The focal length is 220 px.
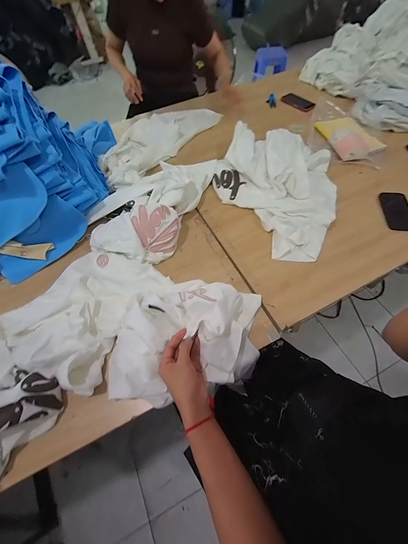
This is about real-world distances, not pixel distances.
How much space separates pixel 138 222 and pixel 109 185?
0.919 ft

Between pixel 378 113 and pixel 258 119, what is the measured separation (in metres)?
0.488

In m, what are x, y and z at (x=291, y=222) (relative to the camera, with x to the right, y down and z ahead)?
(0.267, -0.152, 0.683)

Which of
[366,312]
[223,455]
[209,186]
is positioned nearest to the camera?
[223,455]

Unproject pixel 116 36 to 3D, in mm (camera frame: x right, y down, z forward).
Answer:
(-407, -1096, 1040)

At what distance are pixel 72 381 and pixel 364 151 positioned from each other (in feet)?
3.860

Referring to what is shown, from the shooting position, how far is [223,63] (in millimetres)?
1167

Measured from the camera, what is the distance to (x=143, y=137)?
977 mm

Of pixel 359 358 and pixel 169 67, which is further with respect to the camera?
pixel 359 358

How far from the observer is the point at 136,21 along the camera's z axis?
977 millimetres

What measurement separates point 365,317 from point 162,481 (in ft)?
4.612

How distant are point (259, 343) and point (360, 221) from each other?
1.725 ft

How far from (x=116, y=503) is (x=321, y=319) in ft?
4.722

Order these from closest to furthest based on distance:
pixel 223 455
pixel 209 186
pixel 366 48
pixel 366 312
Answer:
pixel 223 455 → pixel 209 186 → pixel 366 48 → pixel 366 312

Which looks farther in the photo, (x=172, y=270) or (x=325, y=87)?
(x=325, y=87)

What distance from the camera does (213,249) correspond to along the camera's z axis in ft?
2.227

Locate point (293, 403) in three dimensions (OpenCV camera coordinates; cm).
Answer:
(18.0, 26.3, 44.7)

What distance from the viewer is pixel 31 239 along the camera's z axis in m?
0.650

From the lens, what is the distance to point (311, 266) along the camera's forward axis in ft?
2.066

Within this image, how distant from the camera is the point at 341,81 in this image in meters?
1.082

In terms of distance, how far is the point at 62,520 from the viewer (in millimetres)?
1042

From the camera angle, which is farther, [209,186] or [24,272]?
[209,186]

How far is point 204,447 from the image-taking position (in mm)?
363
